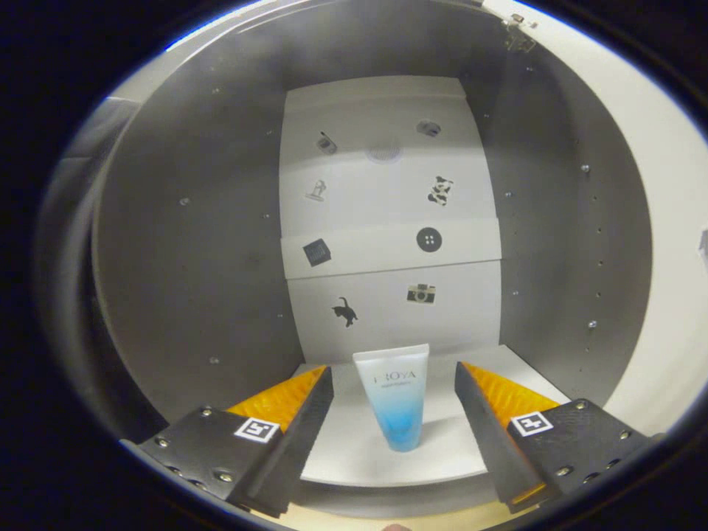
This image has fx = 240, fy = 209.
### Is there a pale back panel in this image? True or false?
true

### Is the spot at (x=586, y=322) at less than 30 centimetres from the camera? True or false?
true

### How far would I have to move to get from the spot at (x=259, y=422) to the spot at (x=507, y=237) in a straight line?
roughly 37.1 centimetres

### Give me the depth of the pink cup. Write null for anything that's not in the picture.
null

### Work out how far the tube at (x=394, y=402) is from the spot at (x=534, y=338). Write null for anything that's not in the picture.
roughly 22.4 centimetres

